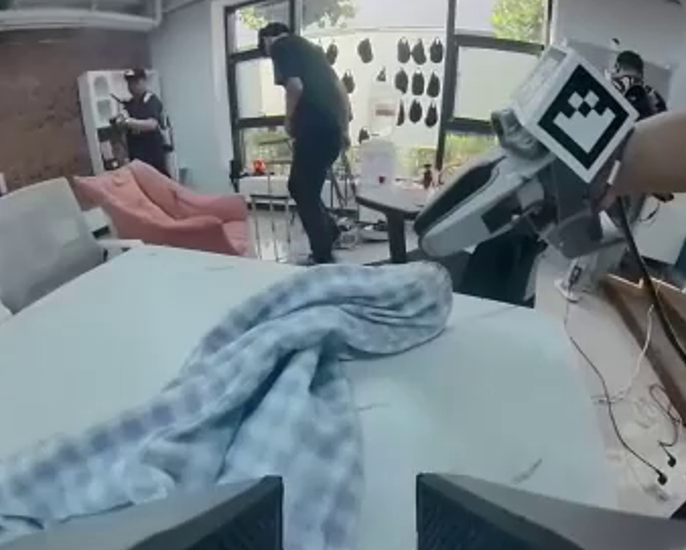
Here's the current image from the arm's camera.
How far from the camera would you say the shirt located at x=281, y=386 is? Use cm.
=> 19.2 cm
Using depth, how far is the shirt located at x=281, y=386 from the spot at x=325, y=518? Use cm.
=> 8.9 cm
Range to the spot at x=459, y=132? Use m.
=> 2.986 m
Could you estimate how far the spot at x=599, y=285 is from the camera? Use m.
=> 2.093 m
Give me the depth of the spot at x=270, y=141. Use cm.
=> 362.3 cm
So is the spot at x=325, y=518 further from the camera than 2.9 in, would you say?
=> Yes
